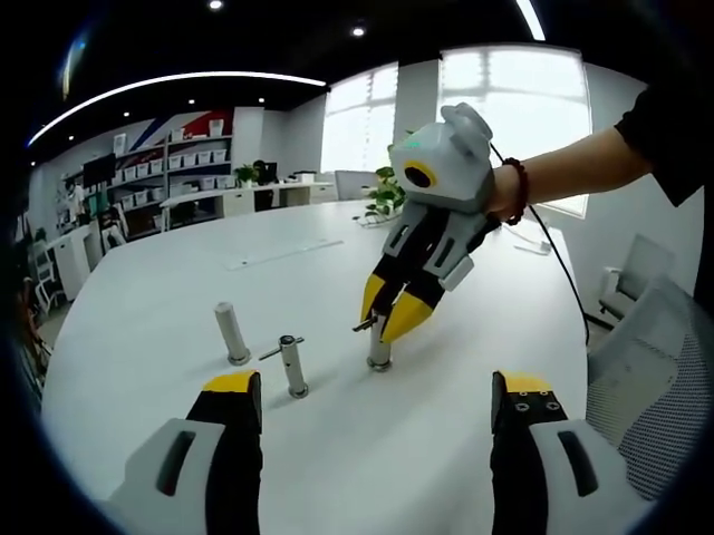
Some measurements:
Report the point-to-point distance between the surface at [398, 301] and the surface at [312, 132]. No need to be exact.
It's about 525 cm.
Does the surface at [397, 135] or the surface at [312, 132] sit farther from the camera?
The surface at [312, 132], it's more distant.
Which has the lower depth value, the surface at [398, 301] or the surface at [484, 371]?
Going with the surface at [398, 301].
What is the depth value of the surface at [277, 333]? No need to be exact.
Approximately 26 cm.
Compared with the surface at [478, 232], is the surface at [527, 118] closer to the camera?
no
